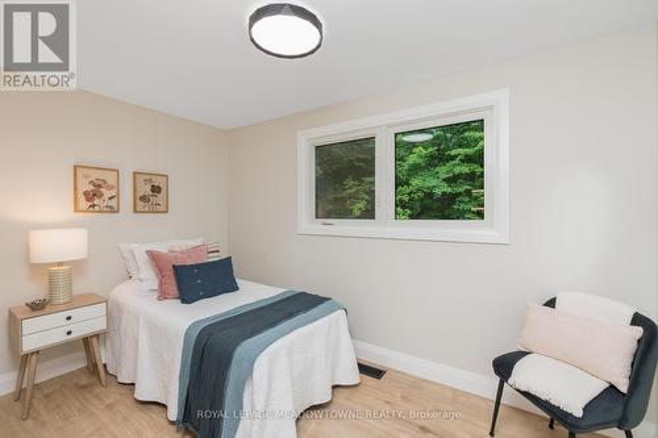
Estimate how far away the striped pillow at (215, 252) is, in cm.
312.7
